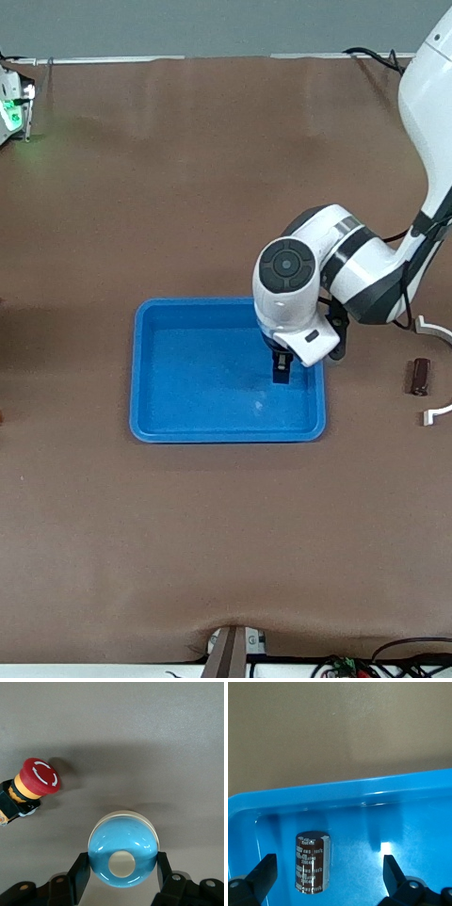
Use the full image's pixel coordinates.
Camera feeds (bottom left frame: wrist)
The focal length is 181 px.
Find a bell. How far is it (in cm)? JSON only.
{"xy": [123, 855], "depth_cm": 13.3}
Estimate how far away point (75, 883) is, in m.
0.119
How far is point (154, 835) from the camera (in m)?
0.159
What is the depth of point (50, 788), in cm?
16.9
